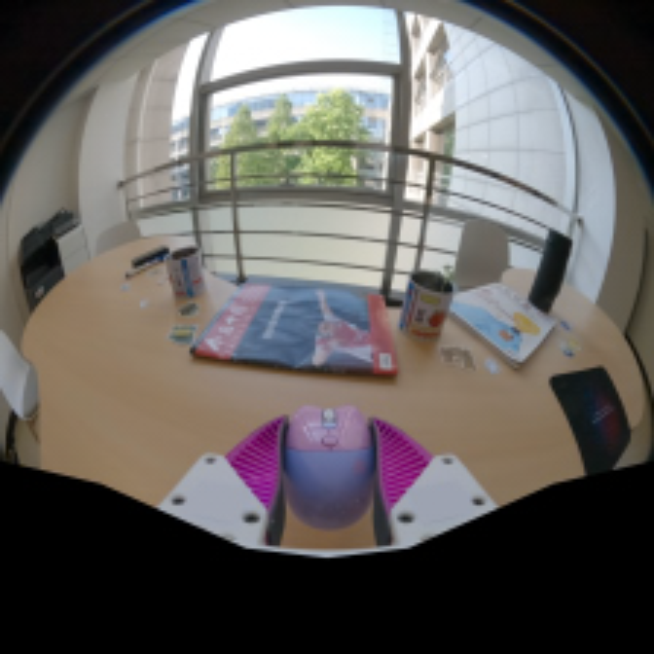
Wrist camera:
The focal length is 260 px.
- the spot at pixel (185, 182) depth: 157.9 cm.
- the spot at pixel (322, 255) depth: 174.6 cm.
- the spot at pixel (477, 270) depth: 112.5 cm.
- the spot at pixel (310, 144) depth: 129.1 cm.
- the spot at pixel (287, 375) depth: 30.3 cm.
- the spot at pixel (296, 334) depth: 35.9 cm.
